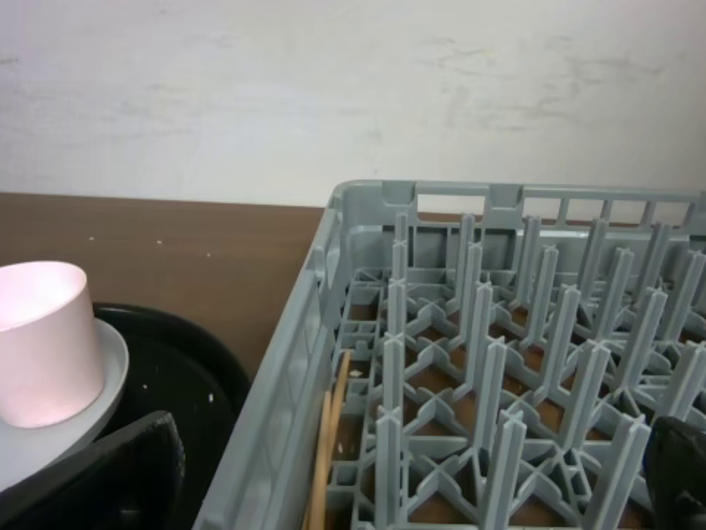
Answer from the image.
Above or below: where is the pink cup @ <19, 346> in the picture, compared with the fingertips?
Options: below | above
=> above
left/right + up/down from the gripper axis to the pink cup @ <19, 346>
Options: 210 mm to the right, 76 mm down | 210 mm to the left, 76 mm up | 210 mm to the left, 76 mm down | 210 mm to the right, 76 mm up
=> 210 mm to the left, 76 mm down
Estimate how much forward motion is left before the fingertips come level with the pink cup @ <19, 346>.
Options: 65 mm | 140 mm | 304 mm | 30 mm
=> 140 mm
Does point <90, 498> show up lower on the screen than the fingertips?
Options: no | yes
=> yes
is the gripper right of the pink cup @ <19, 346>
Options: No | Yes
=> Yes
